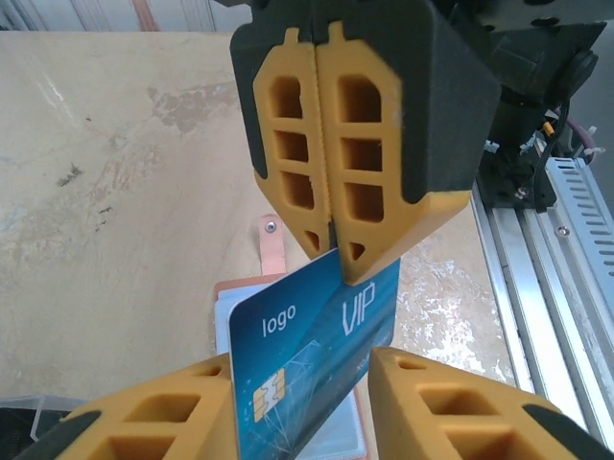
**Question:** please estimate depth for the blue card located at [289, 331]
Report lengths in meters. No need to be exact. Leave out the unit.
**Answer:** 0.09

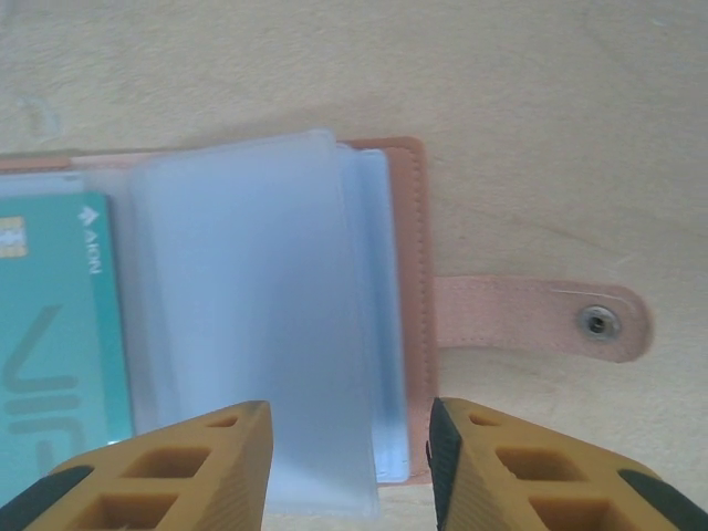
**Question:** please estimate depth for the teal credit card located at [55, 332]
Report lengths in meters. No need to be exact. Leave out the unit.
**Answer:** 0.12

